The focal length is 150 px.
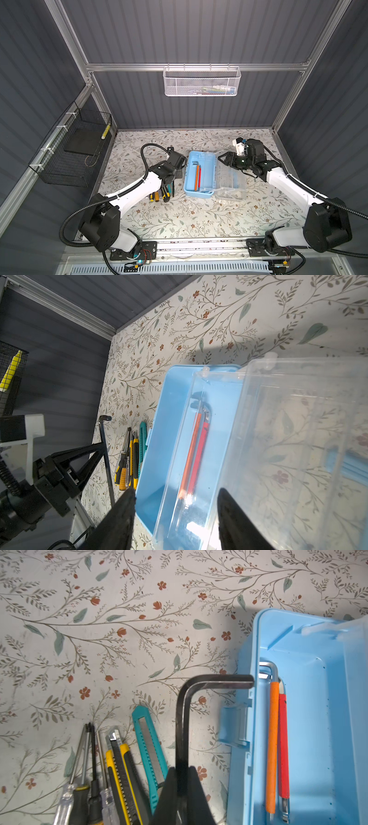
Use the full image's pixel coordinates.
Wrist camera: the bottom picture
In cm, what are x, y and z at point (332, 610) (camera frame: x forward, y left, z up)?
(28.0, -26.3, 13.0)

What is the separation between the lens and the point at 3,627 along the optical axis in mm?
244

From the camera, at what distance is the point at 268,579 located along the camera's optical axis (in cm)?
28.9

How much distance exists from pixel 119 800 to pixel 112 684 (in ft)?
0.471

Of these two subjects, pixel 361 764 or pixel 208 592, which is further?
pixel 208 592

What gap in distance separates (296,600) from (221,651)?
0.171m

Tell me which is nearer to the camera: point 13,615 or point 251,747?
point 251,747

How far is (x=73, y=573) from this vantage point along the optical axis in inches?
10.75

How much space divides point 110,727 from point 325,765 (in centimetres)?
30.3

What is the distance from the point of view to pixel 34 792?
7.69 inches

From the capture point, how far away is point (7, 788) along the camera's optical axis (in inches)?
7.67

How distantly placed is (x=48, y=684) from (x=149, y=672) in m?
0.151

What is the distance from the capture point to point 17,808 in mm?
190

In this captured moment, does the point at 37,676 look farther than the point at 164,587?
No

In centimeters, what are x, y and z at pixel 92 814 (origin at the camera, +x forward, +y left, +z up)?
(18.1, 10.9, -14.1)

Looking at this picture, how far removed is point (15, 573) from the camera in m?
0.268

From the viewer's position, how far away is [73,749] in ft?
0.687
